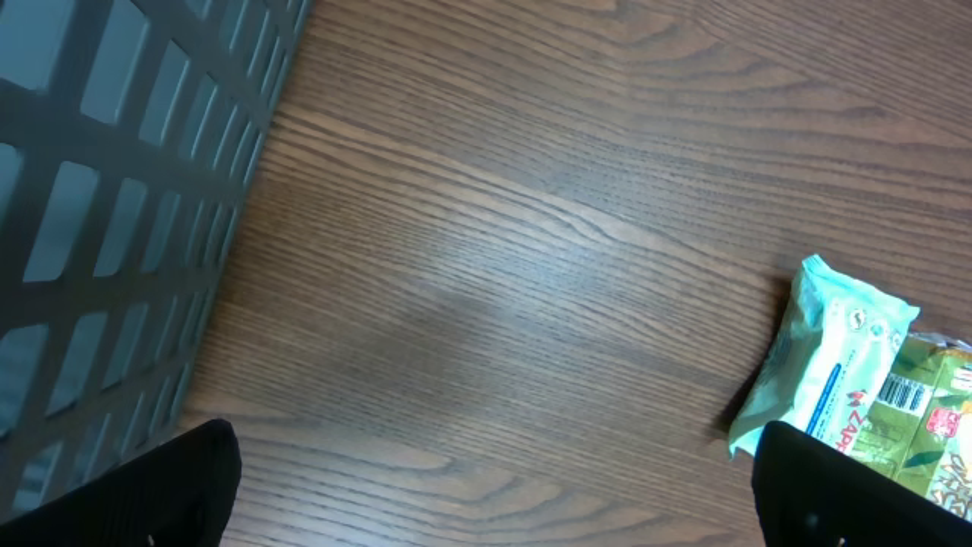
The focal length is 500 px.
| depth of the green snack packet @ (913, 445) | 12.4 inches |
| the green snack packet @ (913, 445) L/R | Right |
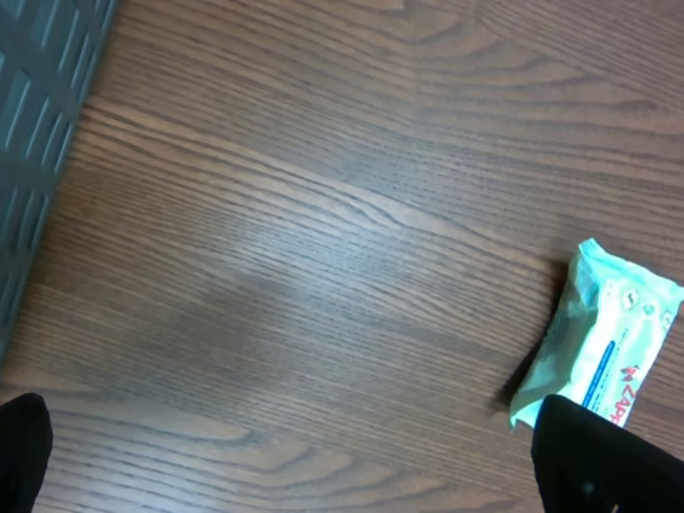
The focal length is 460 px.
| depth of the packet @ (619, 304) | 10.8 inches |
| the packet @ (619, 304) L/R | Right |
